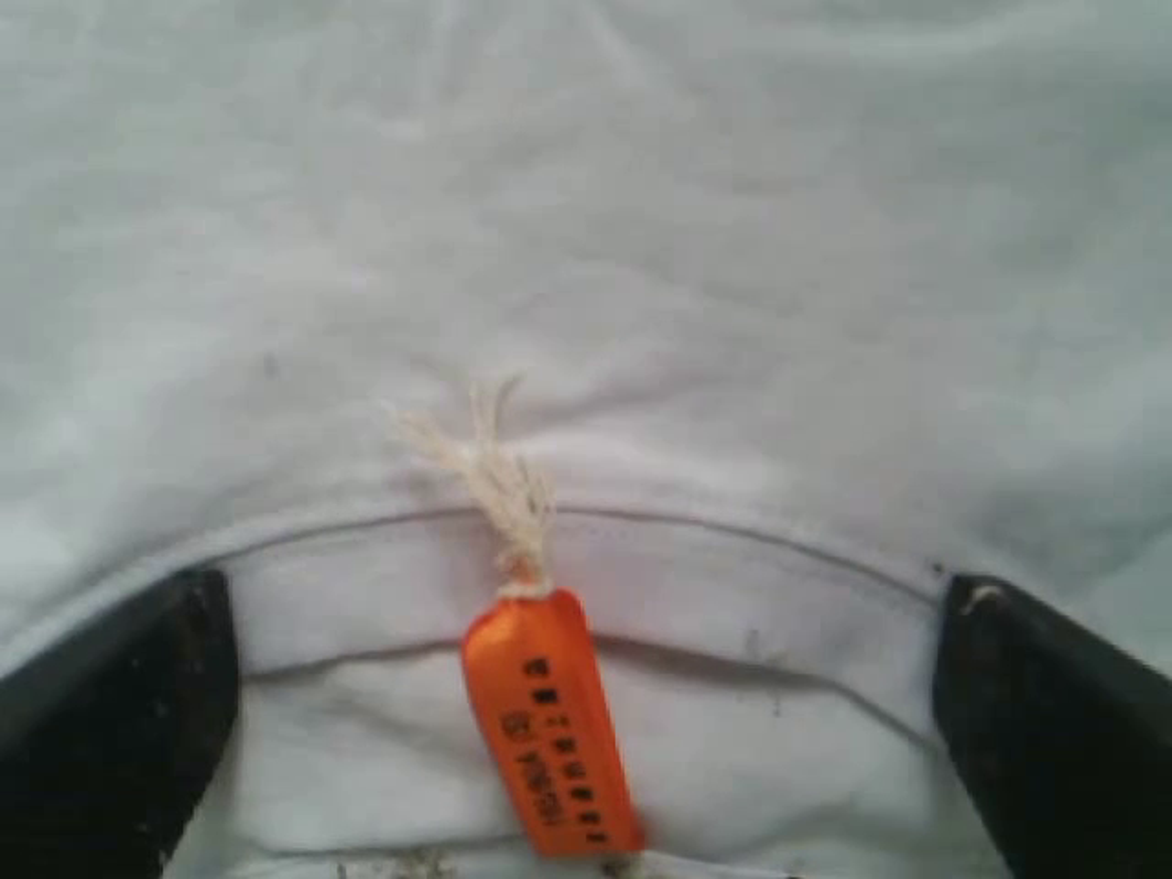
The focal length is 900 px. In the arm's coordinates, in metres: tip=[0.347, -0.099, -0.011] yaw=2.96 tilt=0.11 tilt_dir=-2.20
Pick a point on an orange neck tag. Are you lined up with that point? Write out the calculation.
Orange neck tag: at (548, 724)
Where the gripper would land: (595, 639)
Offset right in the picture ~ -0.007 m
Offset up in the picture ~ 0.001 m
Picture right, in the arm's axes = (cos(yaw), sin(yaw)) = (cos(2.96), sin(2.96)) = (-0.984, 0.181)
Picture up, in the arm's axes = (-sin(yaw), cos(yaw)) = (-0.181, -0.984)
Move = offset right * picture right + offset up * picture up = -0.007 * (-0.984, 0.181) + 0.001 * (-0.181, -0.984) = (0.007, -0.002) m
Goal = tip + move = (0.347, -0.099) + (0.007, -0.002) = (0.354, -0.101) m
Length of the move = sqrt(0.007**2 + (-0.002)**2) = 0.007 m
Lined up (within 0.02 m)? 0.007 < 0.02, so yes
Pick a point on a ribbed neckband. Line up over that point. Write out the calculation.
Ribbed neckband: at (731, 585)
Where the gripper would land: (595, 639)
Offset right in the picture ~ 0.018 m
Offset up in the picture ~ 0.007 m
Picture right, in the arm's axes = (cos(yaw), sin(yaw)) = (cos(2.96), sin(2.96)) = (-0.984, 0.181)
Picture up, in the arm's axes = (-sin(yaw), cos(yaw)) = (-0.181, -0.984)
Move = offset right * picture right + offset up * picture up = 0.018 * (-0.984, 0.181) + 0.007 * (-0.181, -0.984) = (-0.019, -0.004) m
Goal = tip + move = (0.347, -0.099) + (-0.019, -0.004) = (0.328, -0.103) m
Length of the move = sqrt((-0.019)**2 + (-0.004)**2) = 0.019 m
Lined up before the move (within 0.02 m)? 0.019 < 0.02, so yes
